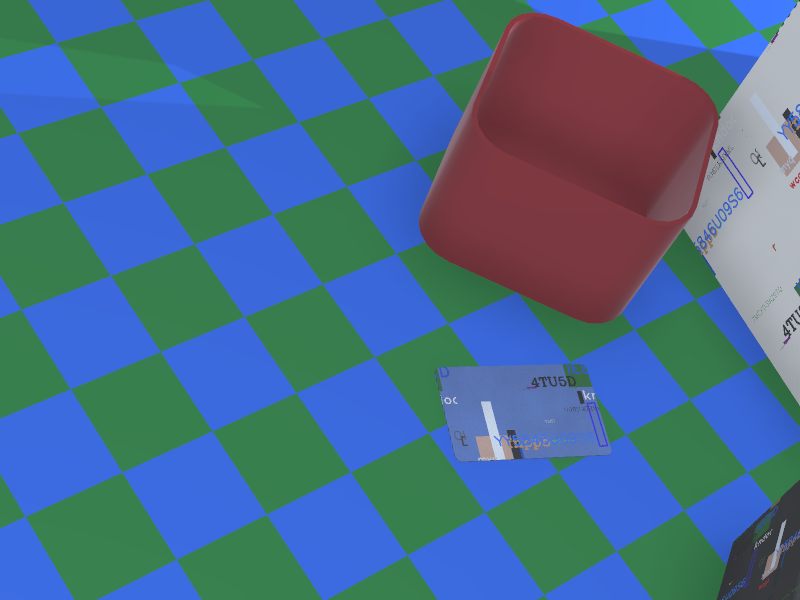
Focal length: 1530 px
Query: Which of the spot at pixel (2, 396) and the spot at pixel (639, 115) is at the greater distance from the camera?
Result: the spot at pixel (639, 115)
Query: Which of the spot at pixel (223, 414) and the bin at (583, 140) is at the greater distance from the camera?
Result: the bin at (583, 140)
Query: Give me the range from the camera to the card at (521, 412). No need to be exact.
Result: ~777 mm
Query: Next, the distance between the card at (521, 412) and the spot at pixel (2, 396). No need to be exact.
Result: ~256 mm
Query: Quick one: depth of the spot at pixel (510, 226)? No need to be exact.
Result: ~785 mm
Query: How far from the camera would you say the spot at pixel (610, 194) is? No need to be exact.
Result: ~879 mm
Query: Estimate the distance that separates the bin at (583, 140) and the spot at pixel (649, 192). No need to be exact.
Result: ~48 mm
